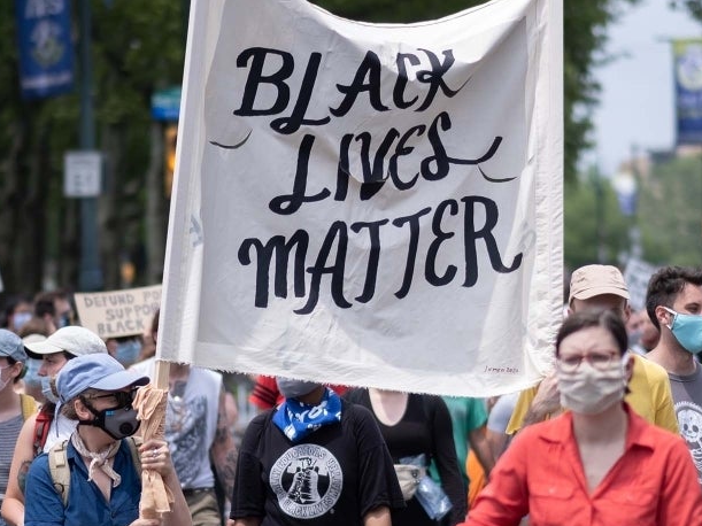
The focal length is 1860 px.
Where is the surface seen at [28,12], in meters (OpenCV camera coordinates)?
(-4.00, -3.11, 22.96)

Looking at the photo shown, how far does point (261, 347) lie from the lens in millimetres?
6412

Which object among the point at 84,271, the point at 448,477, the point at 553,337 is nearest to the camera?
the point at 553,337

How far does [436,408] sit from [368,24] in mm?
2337

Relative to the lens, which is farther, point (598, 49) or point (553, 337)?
point (598, 49)

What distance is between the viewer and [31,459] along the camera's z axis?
7.15 meters

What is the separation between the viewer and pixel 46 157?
35.3 meters

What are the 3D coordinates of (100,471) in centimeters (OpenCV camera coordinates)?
(-84, 70, 625)

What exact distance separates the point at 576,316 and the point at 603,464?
404 mm

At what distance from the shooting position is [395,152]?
21.5 ft

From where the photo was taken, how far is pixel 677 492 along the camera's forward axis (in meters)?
4.63

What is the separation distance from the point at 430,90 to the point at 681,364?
4.41 ft

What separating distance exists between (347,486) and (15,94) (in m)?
26.7

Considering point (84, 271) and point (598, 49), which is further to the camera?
point (598, 49)

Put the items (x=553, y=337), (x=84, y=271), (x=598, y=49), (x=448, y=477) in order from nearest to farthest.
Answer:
(x=553, y=337) < (x=448, y=477) < (x=84, y=271) < (x=598, y=49)

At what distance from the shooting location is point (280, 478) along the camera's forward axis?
6929 millimetres

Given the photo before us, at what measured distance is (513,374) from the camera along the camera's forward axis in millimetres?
6255

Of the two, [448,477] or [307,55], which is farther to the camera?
[448,477]

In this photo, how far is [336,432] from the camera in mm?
6982

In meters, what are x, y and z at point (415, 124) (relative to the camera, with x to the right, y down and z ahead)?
(0.23, -0.49, 6.60)

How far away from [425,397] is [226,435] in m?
1.66

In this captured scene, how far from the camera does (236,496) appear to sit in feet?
23.2

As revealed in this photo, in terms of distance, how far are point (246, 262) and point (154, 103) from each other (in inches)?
704
